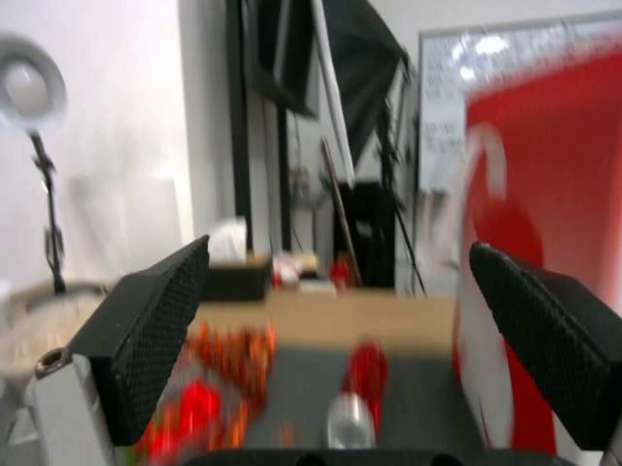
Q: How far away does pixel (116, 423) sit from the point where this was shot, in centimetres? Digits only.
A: 7.1
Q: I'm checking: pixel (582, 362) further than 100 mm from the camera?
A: no
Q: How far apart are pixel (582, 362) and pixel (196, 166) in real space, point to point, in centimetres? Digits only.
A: 84.5
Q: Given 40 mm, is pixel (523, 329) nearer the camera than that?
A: no
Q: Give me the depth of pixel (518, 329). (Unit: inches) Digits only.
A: 3.7
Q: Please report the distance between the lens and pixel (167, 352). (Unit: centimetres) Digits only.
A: 8.8
